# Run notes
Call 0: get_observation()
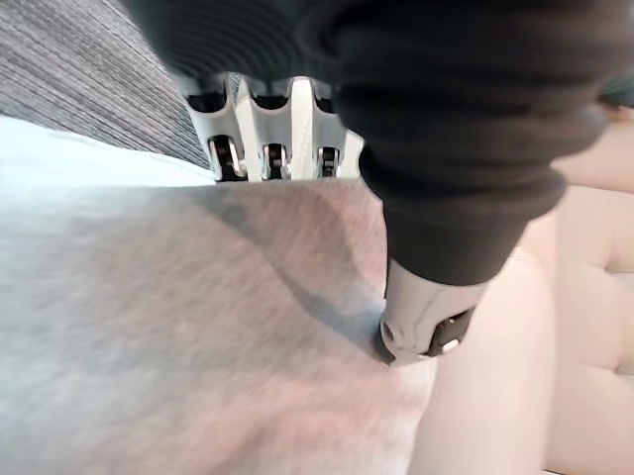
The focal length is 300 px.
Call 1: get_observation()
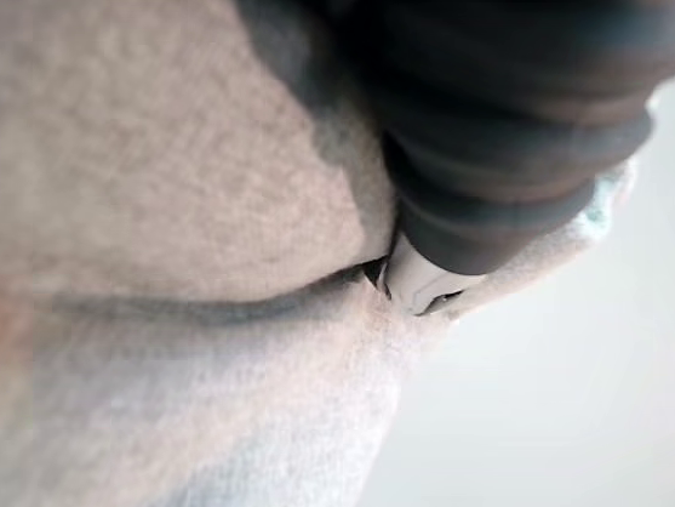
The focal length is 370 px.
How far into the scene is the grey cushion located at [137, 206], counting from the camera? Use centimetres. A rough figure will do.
roughly 6 cm
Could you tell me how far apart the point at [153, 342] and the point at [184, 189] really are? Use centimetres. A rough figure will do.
roughly 3 cm
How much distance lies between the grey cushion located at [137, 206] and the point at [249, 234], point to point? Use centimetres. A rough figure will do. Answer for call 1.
roughly 2 cm
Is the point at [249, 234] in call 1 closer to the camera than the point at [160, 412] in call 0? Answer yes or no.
yes
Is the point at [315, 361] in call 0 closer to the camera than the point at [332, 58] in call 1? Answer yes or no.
no
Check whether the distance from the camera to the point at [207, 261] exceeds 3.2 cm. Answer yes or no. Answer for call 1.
yes
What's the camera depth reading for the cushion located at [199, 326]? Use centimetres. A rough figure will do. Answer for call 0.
roughly 11 cm
